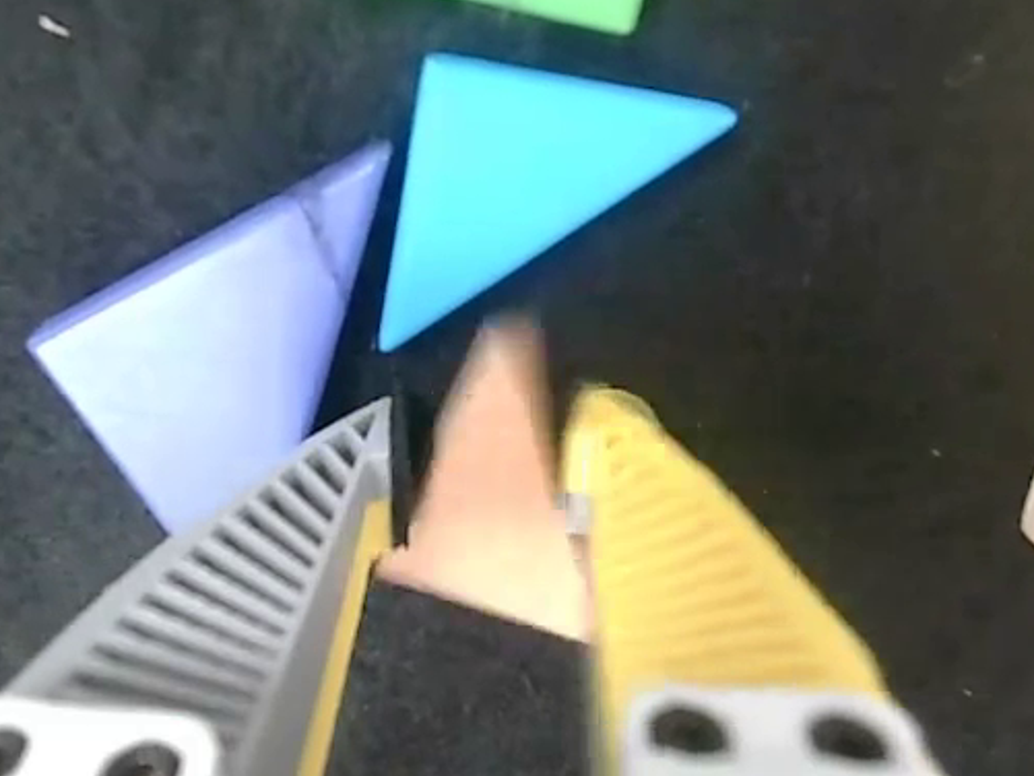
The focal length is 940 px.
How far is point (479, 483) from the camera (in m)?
0.120
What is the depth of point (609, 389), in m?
0.118
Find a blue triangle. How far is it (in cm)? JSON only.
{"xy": [523, 151], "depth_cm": 9.9}
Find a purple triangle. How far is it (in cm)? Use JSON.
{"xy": [192, 366], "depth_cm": 10.6}
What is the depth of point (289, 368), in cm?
10.6
